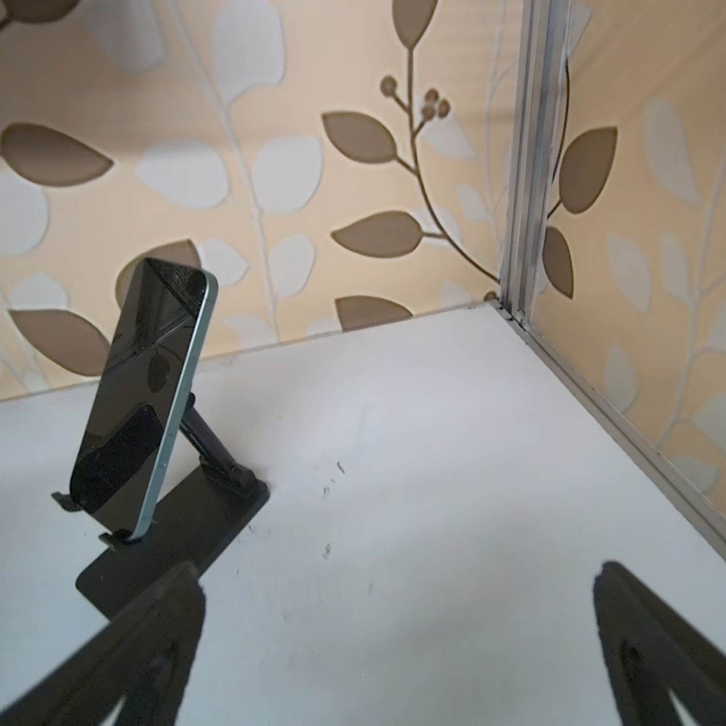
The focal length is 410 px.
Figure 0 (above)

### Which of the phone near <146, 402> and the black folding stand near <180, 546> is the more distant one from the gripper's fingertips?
the black folding stand

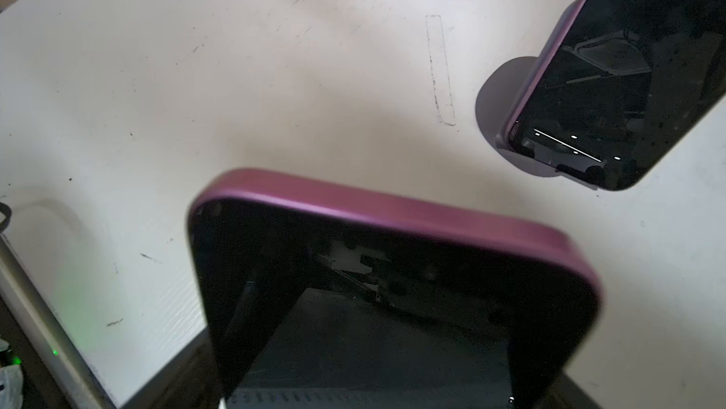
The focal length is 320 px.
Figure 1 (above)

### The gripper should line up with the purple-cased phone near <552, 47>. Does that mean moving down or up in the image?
up

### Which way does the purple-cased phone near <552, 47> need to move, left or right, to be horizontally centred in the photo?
left

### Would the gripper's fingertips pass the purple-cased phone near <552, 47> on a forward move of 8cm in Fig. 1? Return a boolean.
false

